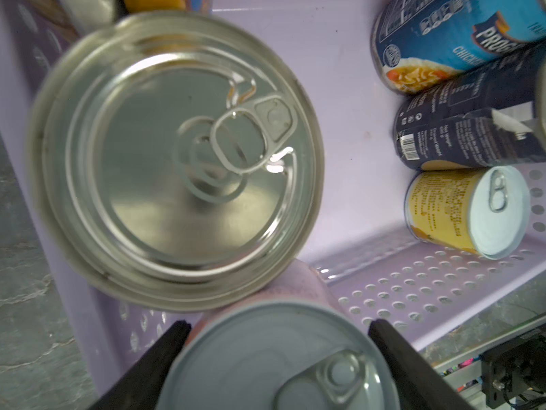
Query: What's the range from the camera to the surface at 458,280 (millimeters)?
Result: approximately 187 mm
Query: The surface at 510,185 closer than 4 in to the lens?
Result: no
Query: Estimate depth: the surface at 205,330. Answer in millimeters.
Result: approximately 63 mm
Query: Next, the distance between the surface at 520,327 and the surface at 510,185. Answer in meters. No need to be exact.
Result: approximately 0.27 m
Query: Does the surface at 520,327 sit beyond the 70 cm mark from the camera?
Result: no
